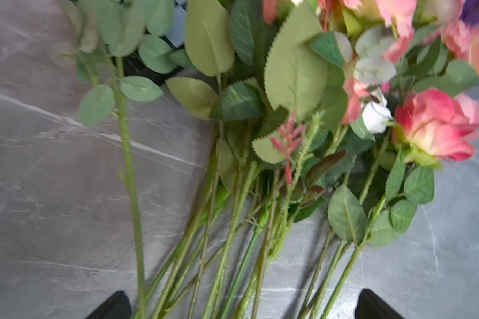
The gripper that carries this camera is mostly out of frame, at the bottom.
which direction should the robot hand go, and how much, to face the pale pink bloom at pixel column 438, row 121 straight on
Tell me briefly.
=> Move 7.2 inches to the right and 1.1 inches up.
In the direction the gripper is pointing, how far off is the pale pink bloom at pixel column 438, row 121? Tell me briefly.
=> Roughly 6.1 inches ahead of the tips.
